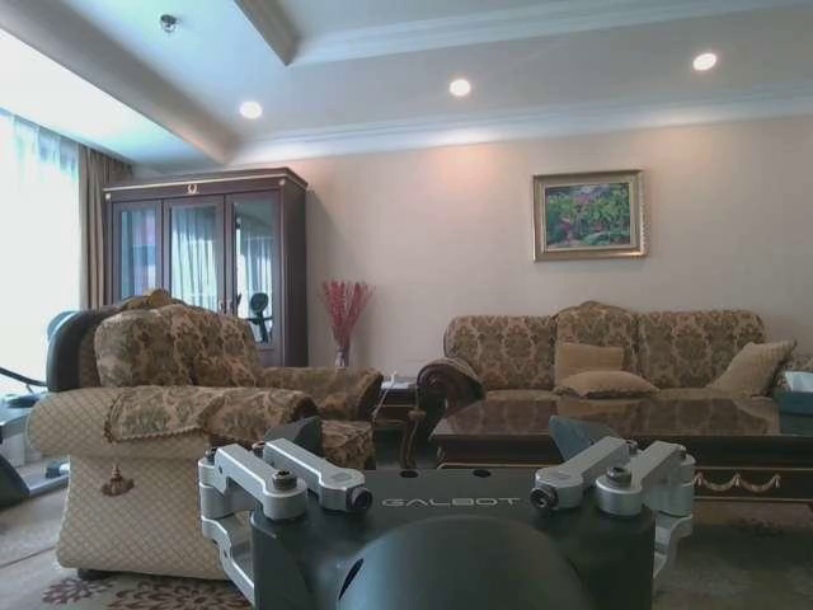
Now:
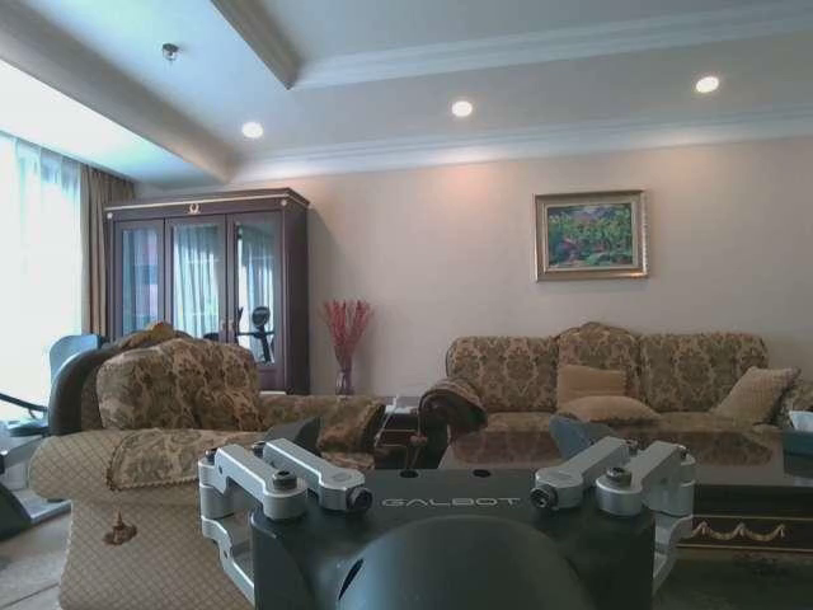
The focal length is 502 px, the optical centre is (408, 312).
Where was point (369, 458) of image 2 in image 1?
[367, 425]
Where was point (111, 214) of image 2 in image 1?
[109, 194]
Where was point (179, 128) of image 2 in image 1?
[178, 108]
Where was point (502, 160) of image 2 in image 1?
[500, 141]
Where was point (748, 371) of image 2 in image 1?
[745, 347]
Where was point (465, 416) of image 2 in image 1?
[463, 391]
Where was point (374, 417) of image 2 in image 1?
[371, 387]
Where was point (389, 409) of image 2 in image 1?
[387, 385]
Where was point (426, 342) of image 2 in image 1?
[424, 322]
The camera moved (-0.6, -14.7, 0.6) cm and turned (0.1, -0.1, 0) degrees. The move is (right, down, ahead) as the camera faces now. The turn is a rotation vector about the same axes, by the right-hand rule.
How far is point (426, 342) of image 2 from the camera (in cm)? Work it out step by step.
In image 1: (424, 322)
Lens distortion: small
Corrected for the turn = (424, 322) rotated by (-0.1, 0.1, 0) degrees = (425, 323)
Shift in y = 323 - 342 = -19 px
Pixels from centre = 323 - 312 = 11 px
Depth = (focal length * move down - pixels from centre * move ahead) / shift = (502 * (-14.7) - 11 * 0.6) / (-19) = (-7379.4 - 6.6) / (-19) = -7386 / (-19) = 388.7 cm
